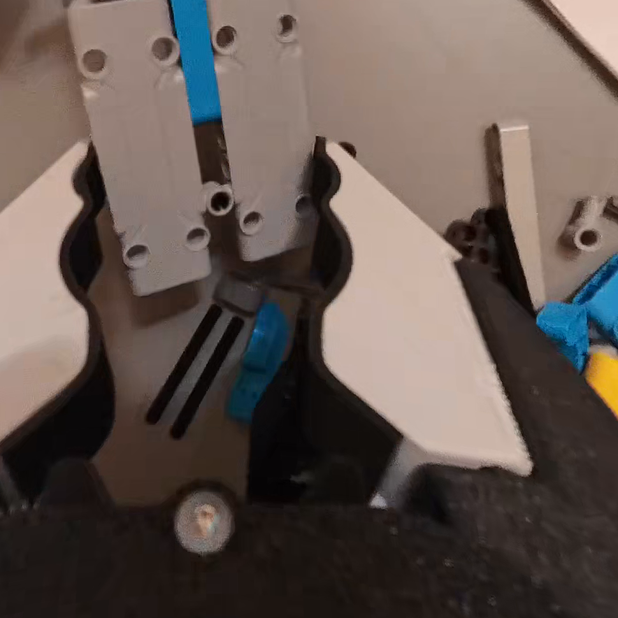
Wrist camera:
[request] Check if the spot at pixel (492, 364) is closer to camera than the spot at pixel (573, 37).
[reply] yes
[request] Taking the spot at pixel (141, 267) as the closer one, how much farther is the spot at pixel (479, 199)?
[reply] 43mm
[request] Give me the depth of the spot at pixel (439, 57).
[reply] 155mm
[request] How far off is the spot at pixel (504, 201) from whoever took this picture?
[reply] 161mm
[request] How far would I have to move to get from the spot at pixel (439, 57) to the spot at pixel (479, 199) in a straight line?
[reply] 45mm
